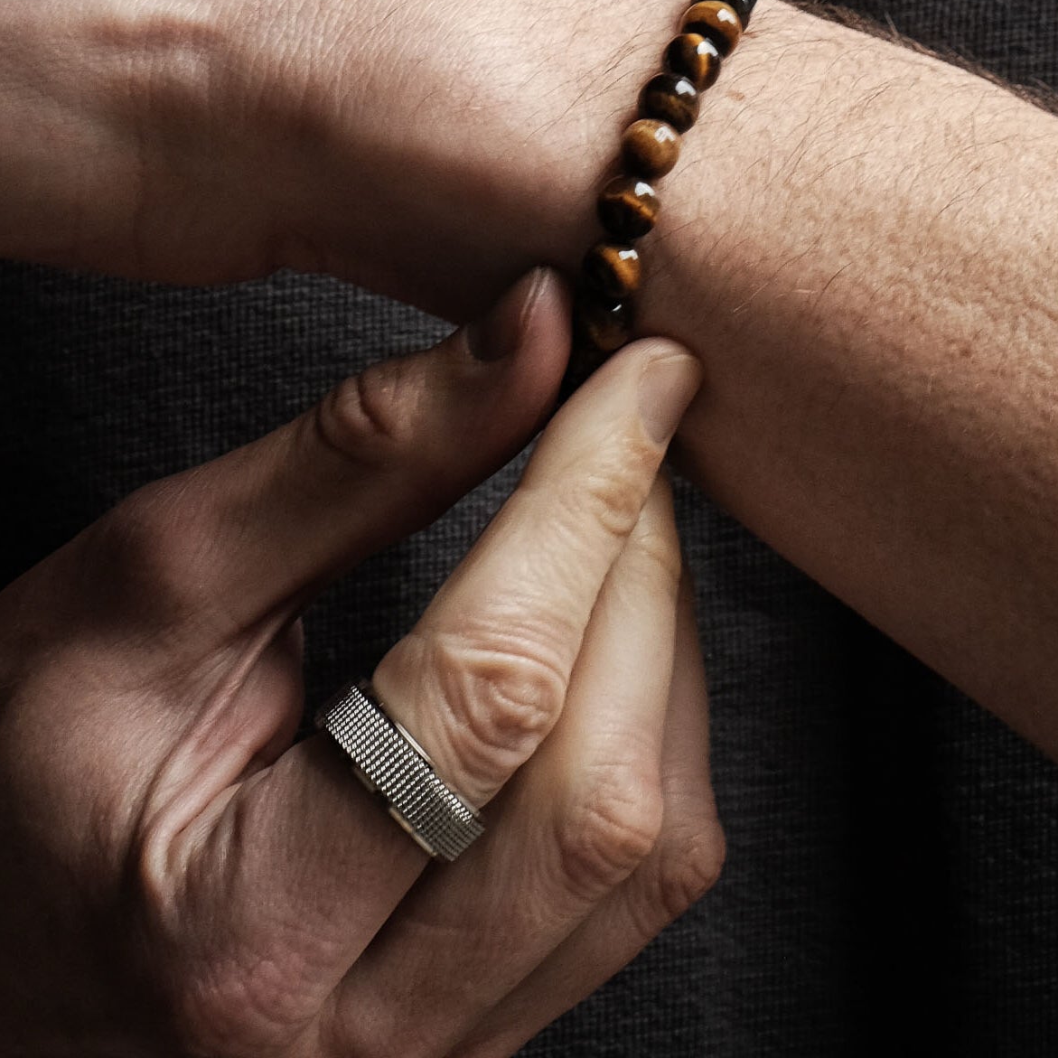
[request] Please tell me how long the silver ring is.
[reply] 2.4cm.
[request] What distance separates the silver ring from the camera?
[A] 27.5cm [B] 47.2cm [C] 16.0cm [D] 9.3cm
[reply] [A] 27.5cm
